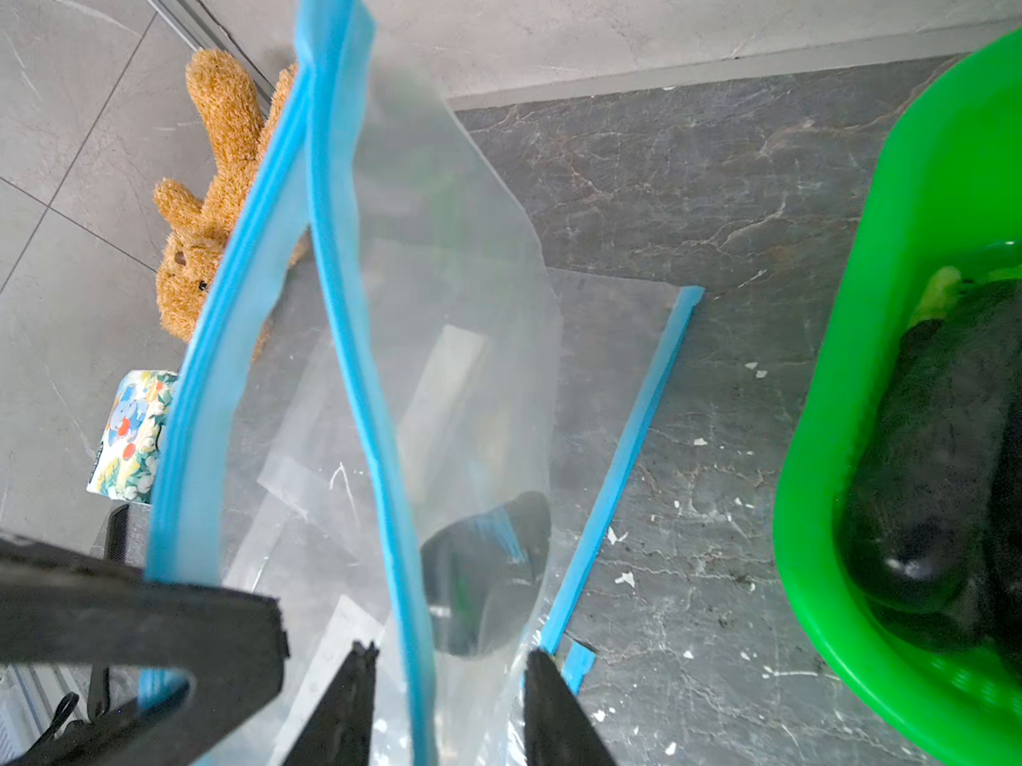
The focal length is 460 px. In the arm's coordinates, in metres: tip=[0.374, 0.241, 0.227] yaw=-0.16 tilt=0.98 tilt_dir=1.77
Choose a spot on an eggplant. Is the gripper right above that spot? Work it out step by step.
Eggplant: at (914, 517)
Where the gripper would land: (455, 670)
Error right in the image ≈ 0.123 m
Error up in the image ≈ 0.044 m
Image right, in the arm's axes = (cos(yaw), sin(yaw)) = (cos(-0.16), sin(-0.16)) = (0.987, -0.159)
Image up, in the arm's axes = (-sin(yaw), cos(yaw)) = (0.159, 0.987)
Move = error right · image right + error up · image up = 0.123 · (0.987, -0.159) + 0.044 · (0.159, 0.987) = (0.128, 0.024) m
Target = tip + move = (0.374, 0.241) + (0.128, 0.024) = (0.502, 0.265) m
Distance to move = √(0.128² + 0.024²) = 0.130 m
Lined up (within 0.02 m)? 0.130 ≥ 0.02, so no
